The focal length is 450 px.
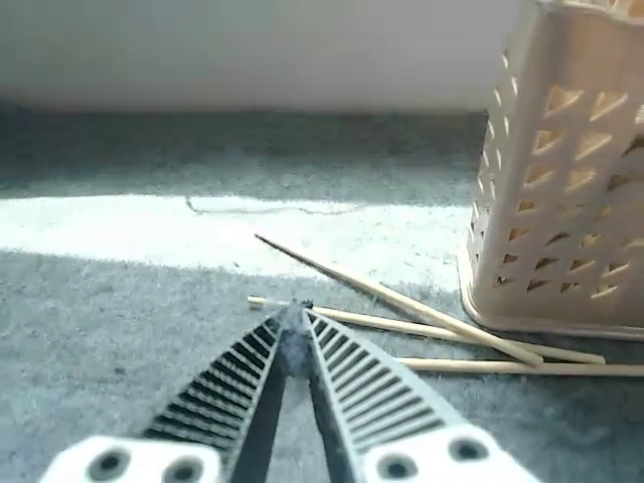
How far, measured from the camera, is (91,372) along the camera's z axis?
24.0 cm

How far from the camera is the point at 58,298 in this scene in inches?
11.12

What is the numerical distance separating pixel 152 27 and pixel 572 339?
0.414 meters

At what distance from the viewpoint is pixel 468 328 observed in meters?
0.236

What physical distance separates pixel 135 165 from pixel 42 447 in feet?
0.828

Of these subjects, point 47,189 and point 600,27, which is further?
point 47,189

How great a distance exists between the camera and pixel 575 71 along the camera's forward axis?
0.154m

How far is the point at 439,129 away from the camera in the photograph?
421 millimetres

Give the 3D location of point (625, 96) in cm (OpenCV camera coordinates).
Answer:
(10.4, -5.0, 15.6)

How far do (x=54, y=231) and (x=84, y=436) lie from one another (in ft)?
0.578

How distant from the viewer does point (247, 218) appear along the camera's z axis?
1.093ft

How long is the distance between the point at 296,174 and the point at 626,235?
0.240 metres

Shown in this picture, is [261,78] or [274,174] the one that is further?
[261,78]

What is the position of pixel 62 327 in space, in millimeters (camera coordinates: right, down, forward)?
(-149, 50, 264)

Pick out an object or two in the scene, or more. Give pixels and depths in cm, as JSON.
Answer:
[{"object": "basket", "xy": [564, 200], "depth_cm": 18.9}]

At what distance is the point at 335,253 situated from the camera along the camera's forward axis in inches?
11.79

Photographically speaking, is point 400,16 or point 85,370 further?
point 400,16

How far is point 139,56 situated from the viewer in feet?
1.420
